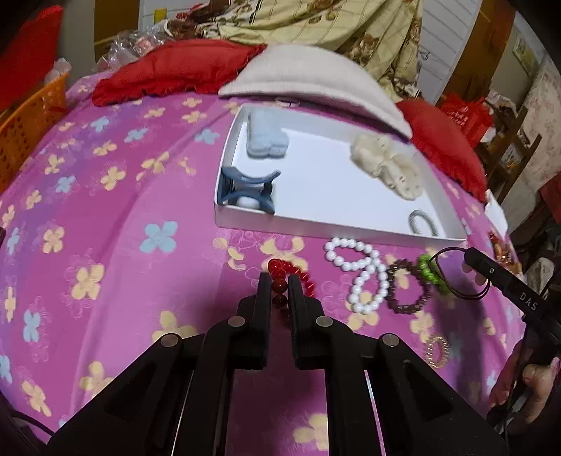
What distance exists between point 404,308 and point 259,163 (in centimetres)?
23.5

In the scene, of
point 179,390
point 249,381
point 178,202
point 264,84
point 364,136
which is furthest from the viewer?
point 264,84

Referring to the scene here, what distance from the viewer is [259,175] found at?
0.24m

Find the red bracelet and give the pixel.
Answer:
[281, 268]

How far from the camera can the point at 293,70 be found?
0.34 metres

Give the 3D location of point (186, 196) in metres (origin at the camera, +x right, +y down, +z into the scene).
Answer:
(-0.094, -0.035, 0.209)

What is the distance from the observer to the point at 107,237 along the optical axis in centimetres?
16.3

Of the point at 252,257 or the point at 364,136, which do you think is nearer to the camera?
the point at 252,257

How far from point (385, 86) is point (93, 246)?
1.19m

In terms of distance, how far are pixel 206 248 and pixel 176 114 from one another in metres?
0.26

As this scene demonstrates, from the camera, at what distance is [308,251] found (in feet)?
0.67

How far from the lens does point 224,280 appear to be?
0.17m

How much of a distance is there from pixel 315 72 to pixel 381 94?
0.524 feet

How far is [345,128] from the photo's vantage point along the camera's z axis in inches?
12.55

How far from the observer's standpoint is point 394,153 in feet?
0.97

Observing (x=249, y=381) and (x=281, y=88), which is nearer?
(x=249, y=381)

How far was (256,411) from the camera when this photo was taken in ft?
0.38

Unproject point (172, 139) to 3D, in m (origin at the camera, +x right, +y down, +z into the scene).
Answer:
(-0.147, -0.127, 0.259)
